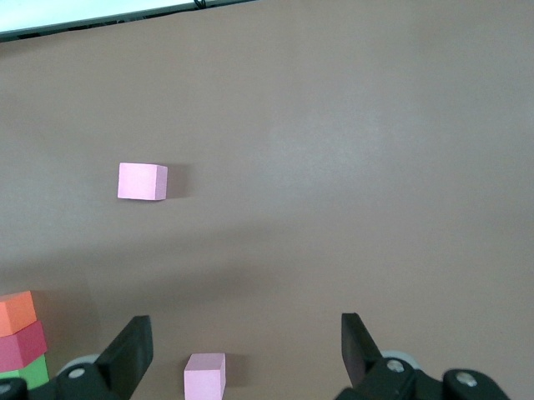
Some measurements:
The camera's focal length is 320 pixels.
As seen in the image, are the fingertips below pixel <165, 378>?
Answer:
no
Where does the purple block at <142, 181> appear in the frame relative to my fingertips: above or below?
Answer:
above
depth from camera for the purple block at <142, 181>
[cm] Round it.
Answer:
53 centimetres
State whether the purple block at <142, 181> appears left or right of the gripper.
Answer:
left
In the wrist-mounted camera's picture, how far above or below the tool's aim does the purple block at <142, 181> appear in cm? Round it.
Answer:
5 centimetres up
